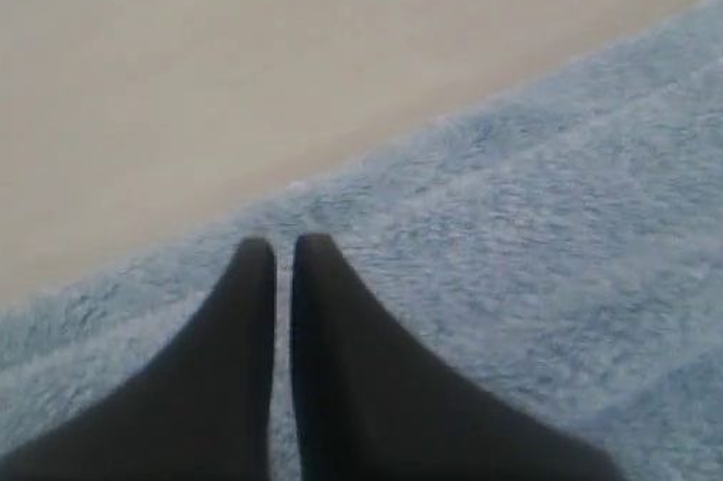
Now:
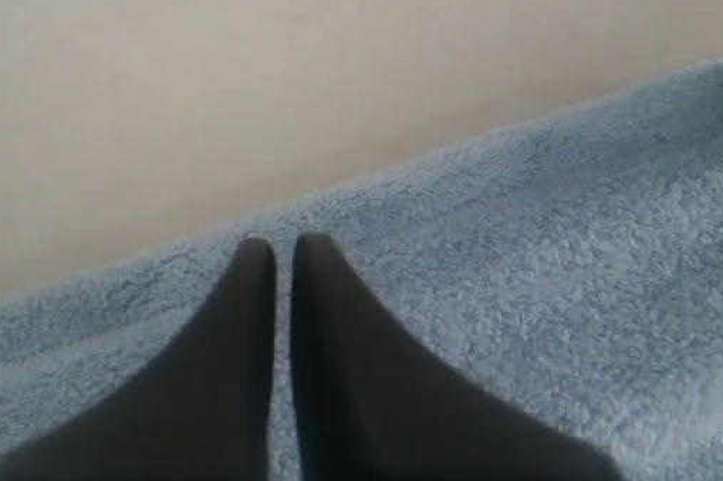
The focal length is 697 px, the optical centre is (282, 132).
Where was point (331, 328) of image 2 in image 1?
on the gripper
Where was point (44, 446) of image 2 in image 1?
on the gripper
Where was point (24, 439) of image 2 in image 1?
out of view
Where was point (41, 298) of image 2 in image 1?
out of view
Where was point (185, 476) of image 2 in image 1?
on the gripper
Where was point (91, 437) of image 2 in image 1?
on the gripper
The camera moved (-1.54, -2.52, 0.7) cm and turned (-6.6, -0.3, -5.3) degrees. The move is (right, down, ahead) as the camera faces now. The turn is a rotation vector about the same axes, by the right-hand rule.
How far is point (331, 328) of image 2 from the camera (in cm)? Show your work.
Match in image 1: it moves with the camera, so can't triangulate
Depth ~ 8.4 cm
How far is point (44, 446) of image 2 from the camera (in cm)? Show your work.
Match in image 1: it moves with the camera, so can't triangulate
Depth ~ 5.8 cm
